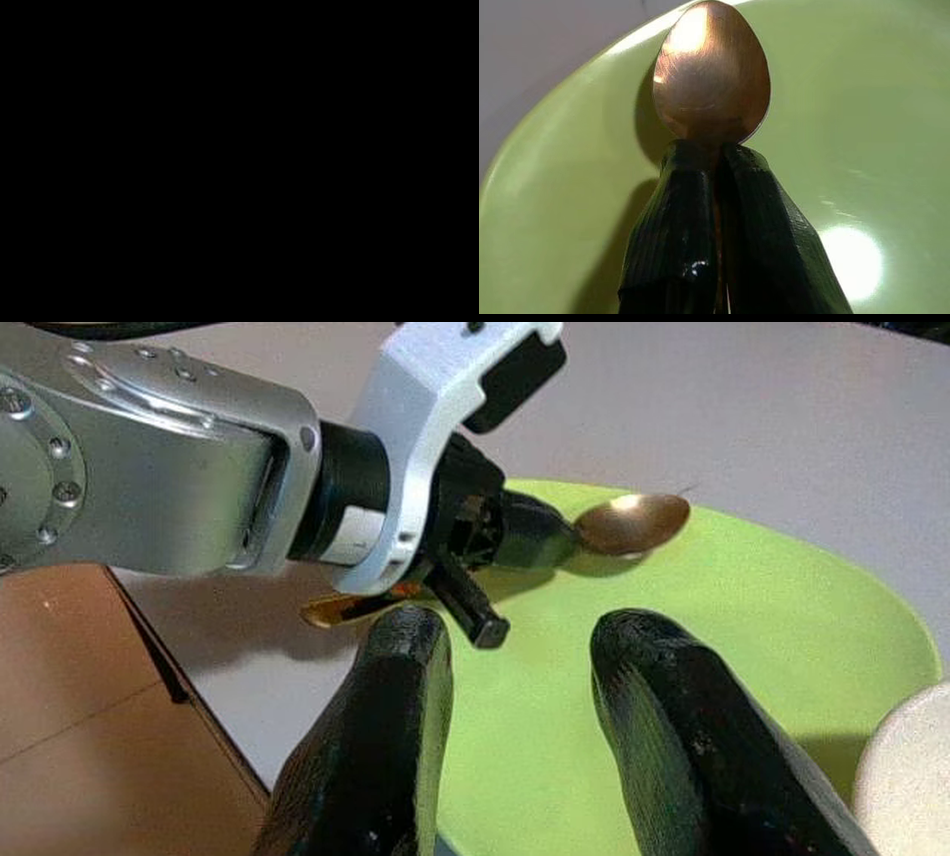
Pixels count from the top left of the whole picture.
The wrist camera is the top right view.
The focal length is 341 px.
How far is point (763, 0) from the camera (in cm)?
14.7
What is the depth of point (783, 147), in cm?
12.4
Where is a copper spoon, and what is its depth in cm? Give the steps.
Location: (711, 72)
Endpoints: (671, 130), (752, 32)
Apparent size = √((752 - 671)² + (130 - 32)²) = 127 px
True size ≈ 4.6 cm
Depth = focal length × true size / apparent size = 341 × 4.6 / 127 = 12.4 cm
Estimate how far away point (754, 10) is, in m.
0.145
